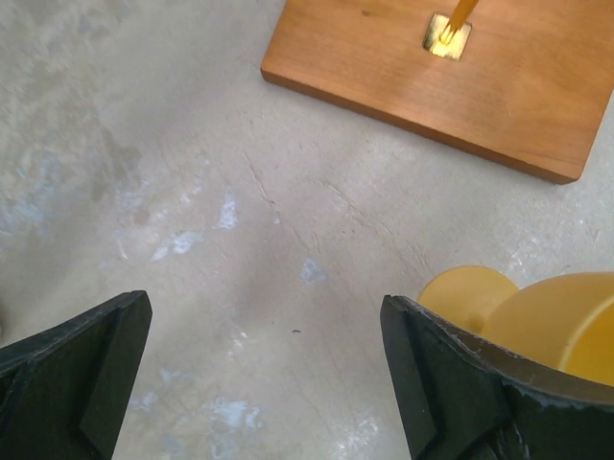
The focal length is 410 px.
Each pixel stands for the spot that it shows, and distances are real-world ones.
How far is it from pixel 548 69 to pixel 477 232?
10.9cm

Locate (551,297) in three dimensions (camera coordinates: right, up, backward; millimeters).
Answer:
(80, -22, -139)

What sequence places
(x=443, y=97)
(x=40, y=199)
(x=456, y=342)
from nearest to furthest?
(x=456, y=342)
(x=443, y=97)
(x=40, y=199)

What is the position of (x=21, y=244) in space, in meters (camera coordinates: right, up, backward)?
(-0.205, -0.010, -0.282)

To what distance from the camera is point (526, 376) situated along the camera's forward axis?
80 millimetres

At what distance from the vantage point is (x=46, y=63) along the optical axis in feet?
0.954

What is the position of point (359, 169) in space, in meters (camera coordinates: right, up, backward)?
(0.035, 0.041, -0.280)

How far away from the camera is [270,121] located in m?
0.284

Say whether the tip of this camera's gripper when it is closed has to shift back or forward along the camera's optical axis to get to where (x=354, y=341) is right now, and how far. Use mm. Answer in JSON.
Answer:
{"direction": "forward", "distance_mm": 125}

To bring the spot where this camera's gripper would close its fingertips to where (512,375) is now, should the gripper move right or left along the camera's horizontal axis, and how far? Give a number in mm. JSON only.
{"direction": "right", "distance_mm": 55}

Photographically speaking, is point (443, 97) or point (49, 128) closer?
point (443, 97)

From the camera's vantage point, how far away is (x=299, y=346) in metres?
0.273

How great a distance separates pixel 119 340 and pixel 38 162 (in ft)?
0.762

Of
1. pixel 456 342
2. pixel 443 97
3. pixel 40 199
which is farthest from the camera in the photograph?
pixel 40 199

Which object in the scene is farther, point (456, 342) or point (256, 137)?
point (256, 137)

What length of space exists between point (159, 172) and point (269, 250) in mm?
94

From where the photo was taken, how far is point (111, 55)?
0.290m

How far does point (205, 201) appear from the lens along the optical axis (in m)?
0.281

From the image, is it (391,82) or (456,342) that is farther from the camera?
(391,82)

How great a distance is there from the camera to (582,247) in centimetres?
27.3

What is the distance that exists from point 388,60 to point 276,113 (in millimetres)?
80

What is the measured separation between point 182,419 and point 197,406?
0.013 meters

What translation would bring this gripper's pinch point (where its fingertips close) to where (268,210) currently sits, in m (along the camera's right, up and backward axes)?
(-0.011, 0.039, -0.132)

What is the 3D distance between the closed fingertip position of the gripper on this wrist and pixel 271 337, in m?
0.135

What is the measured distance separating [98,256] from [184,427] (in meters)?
0.132

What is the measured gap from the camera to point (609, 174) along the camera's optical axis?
276 mm

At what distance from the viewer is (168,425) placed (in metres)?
0.271
